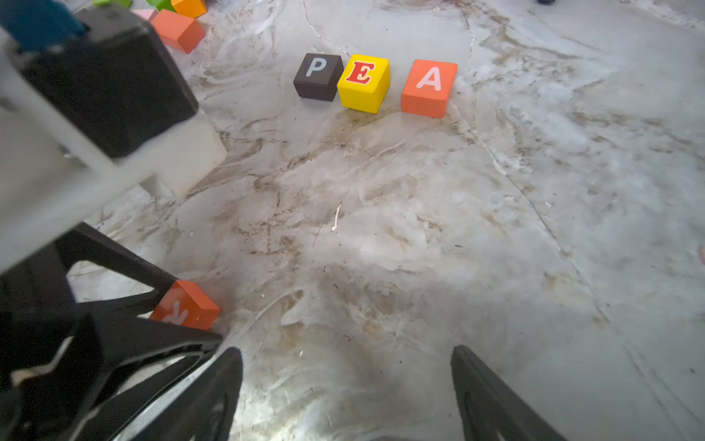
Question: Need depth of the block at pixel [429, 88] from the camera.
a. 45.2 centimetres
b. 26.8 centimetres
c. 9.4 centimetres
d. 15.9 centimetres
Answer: d. 15.9 centimetres

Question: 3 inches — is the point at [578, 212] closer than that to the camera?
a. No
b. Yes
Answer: a. No

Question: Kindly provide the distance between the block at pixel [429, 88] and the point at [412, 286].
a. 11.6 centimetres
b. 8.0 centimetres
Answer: a. 11.6 centimetres

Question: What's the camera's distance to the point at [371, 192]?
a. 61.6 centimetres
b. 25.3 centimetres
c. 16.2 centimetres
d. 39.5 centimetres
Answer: c. 16.2 centimetres

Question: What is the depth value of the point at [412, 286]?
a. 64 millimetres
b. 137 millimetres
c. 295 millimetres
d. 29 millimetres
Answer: b. 137 millimetres

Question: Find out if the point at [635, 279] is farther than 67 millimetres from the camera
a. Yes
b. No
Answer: a. Yes

